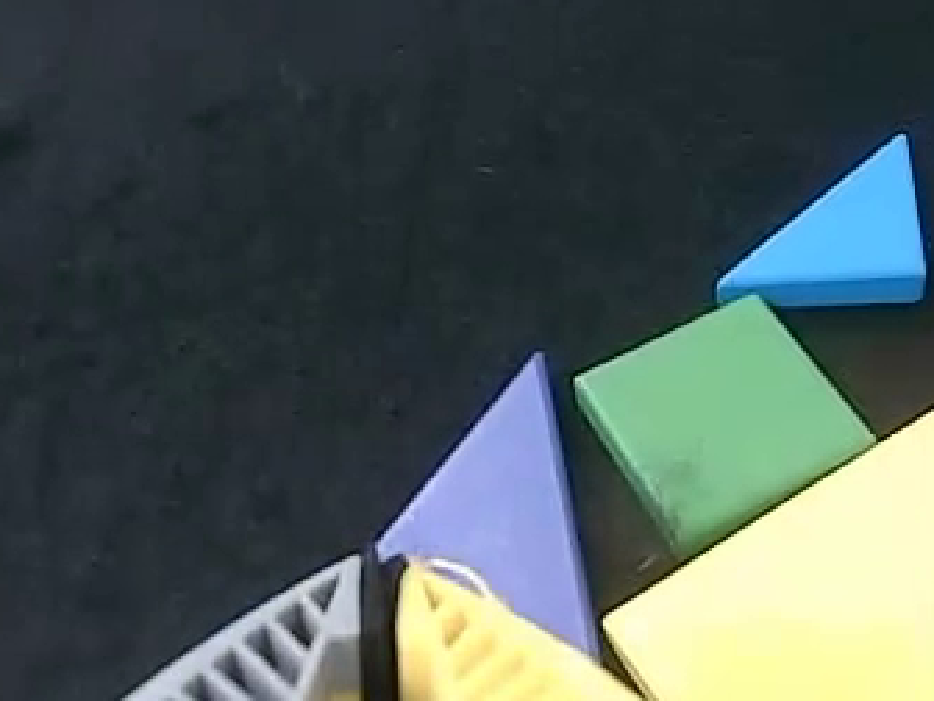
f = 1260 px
(1) If the green square were pushed a little toward the left edge of the frame, would it get farther from the centre?
Solution: no
(2) Plotting raw top-origin pixel (x, y) centers on a standard y-up chart, which point sits nearer the chart's bottom, the green square or the yellow triangle @ [799, 652]?
Solution: the green square
(3) Would it be wrong to say the green square is in the left half of the picture?
Solution: yes
(4) In pixel coordinates with the origin at the top-left and y increasing downward, which has the smaller y value: the yellow triangle @ [799, 652] or the green square?
Solution: the green square
